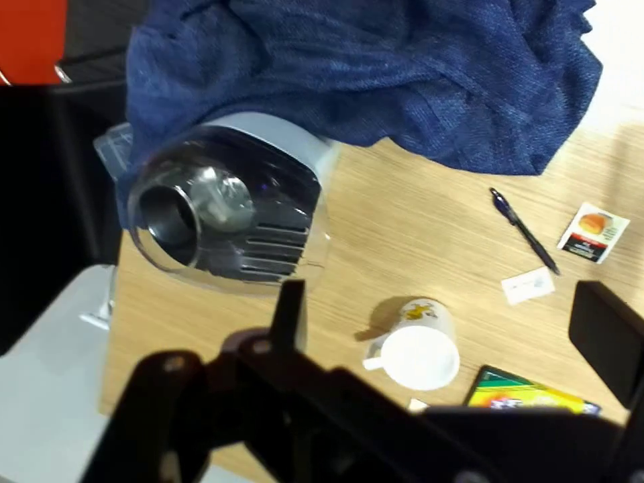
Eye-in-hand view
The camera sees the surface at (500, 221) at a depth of 23.6 in.
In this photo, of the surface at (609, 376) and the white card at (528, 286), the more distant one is the white card at (528, 286).
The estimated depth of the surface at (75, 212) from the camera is 41.2 in.
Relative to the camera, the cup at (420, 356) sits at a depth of 24.4 in.
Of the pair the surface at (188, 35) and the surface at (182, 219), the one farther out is the surface at (188, 35).
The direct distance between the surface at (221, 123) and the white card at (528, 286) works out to 16.8 in.
